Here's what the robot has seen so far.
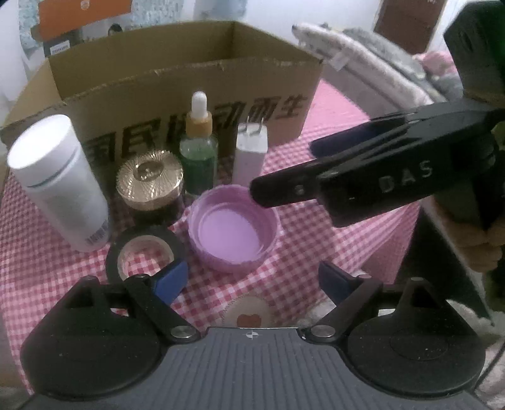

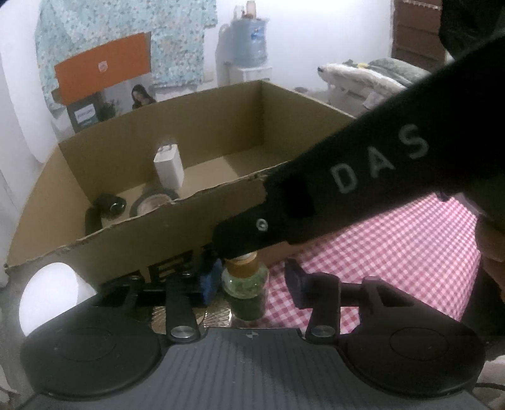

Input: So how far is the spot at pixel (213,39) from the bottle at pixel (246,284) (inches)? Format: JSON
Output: {"result_in": 71.9}
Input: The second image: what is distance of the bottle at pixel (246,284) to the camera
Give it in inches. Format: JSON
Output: {"result_in": 4.5}
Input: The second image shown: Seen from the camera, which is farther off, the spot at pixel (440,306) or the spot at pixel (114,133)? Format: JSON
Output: {"result": "spot at pixel (114,133)"}
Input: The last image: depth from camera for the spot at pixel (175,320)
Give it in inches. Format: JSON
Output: {"result_in": 2.6}
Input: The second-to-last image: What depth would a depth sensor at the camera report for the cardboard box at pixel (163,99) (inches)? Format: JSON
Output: {"result_in": 6.1}
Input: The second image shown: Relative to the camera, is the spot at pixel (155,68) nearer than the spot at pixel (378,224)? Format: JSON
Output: {"result": false}
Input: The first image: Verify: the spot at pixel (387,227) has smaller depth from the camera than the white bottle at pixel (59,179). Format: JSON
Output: {"result": false}
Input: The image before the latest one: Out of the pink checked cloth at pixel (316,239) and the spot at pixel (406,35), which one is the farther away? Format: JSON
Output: {"result": "spot at pixel (406,35)"}
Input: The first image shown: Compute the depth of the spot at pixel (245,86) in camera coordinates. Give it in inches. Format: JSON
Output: {"result_in": 7.2}
